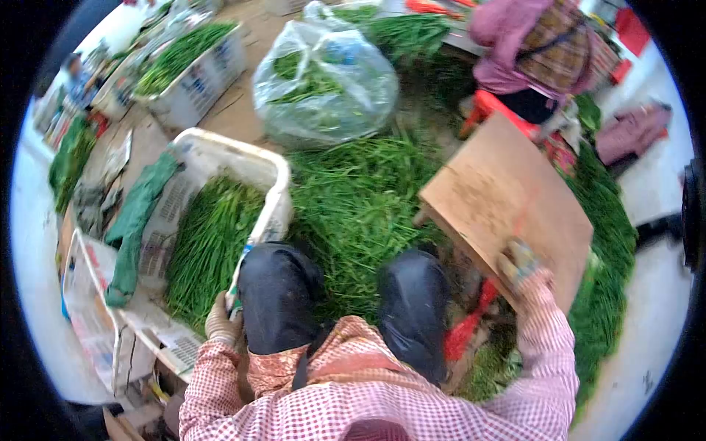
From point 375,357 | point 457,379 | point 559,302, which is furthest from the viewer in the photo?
point 457,379

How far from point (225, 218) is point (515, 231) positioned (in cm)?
91.8

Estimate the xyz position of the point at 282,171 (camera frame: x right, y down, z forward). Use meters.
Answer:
(-0.178, -0.109, 0.526)

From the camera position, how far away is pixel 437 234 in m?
0.847

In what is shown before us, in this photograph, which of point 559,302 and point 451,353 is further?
point 451,353

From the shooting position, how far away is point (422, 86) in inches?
40.93

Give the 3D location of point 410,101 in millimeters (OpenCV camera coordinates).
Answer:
(288, -593, 1041)

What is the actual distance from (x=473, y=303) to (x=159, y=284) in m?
1.252

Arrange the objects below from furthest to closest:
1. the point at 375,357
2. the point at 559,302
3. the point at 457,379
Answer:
the point at 457,379
the point at 559,302
the point at 375,357

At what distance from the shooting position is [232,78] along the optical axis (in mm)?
1041

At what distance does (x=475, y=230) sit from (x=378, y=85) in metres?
0.563

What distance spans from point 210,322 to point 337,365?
1.012 ft

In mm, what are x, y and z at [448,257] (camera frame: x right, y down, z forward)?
(375, 168, 843)

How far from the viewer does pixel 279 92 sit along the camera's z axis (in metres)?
0.641

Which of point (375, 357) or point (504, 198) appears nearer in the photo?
point (375, 357)

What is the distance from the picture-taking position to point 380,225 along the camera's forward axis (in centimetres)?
71.8

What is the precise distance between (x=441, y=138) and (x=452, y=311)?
79.2cm

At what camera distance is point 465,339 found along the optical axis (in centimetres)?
72.0

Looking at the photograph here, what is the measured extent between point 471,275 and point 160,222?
47.66 inches

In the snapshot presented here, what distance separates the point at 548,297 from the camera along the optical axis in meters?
0.285

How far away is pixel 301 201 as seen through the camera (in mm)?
822

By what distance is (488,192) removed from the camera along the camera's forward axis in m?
0.488
